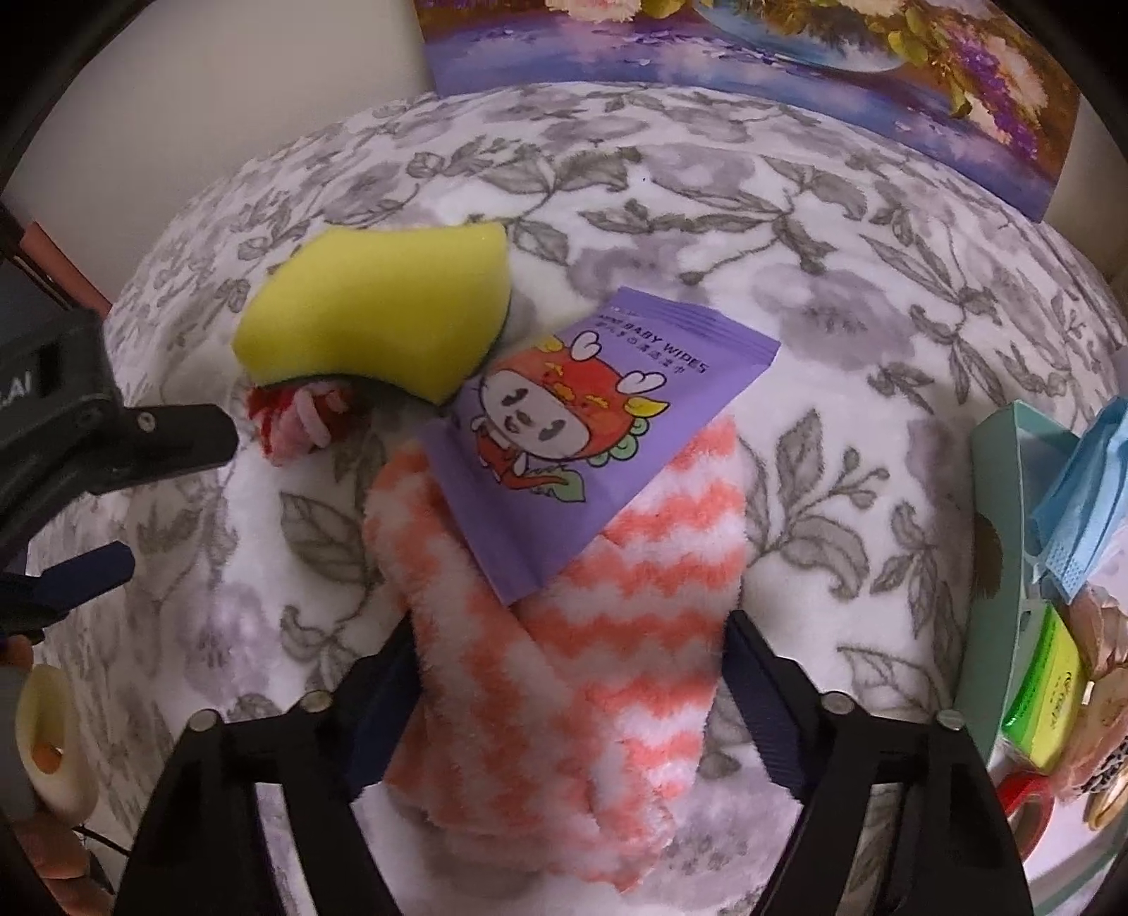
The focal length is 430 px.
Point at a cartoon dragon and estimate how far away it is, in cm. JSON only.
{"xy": [600, 437], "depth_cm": 9.9}
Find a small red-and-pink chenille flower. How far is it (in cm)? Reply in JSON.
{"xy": [300, 416], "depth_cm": 12.7}
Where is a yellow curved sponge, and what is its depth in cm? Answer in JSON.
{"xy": [381, 311], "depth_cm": 11.9}
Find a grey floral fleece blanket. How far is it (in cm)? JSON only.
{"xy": [811, 296], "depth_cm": 14.2}
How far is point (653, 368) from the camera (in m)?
0.111
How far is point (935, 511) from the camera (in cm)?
11.4
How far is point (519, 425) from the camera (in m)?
0.100
